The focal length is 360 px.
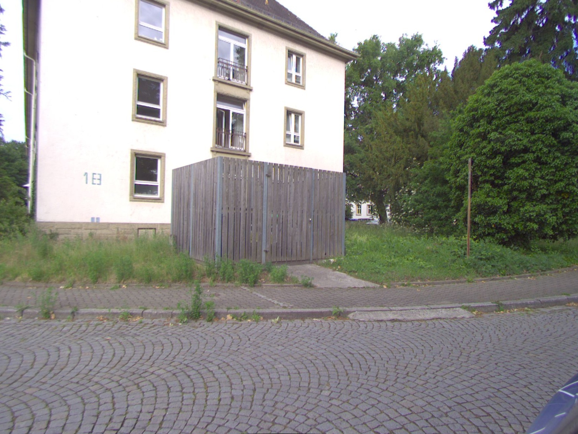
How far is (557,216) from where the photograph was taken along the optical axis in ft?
38.6

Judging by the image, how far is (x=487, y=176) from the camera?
12766 mm

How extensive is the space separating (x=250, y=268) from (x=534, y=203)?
402 inches

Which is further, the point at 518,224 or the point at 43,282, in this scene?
the point at 518,224

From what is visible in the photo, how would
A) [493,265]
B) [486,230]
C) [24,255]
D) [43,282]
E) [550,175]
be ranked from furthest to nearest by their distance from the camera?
[486,230] > [550,175] > [493,265] > [24,255] > [43,282]

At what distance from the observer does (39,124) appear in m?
13.8

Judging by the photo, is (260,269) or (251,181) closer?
(260,269)

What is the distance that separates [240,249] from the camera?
8513 millimetres

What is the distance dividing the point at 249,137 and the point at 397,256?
40.2 feet

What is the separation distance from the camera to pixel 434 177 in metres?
17.0

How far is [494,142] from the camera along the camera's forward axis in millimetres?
12307

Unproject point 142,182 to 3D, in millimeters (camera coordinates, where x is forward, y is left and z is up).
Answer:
(16363, 6759, 1511)

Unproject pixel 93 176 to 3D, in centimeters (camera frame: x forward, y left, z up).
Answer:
(1498, 831, 165)

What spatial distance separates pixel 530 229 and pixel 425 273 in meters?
6.45

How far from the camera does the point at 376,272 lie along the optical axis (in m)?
8.44

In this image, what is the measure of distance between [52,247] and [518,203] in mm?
14443

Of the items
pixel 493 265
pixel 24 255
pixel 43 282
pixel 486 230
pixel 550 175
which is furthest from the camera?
pixel 486 230

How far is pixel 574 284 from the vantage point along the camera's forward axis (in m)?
8.46

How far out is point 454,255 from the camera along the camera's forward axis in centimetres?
916

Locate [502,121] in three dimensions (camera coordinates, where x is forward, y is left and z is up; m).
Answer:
(12.52, -7.38, 3.16)

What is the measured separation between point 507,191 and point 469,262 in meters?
4.96

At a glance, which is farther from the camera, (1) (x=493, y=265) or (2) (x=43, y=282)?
(1) (x=493, y=265)

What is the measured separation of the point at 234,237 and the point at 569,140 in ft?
36.7
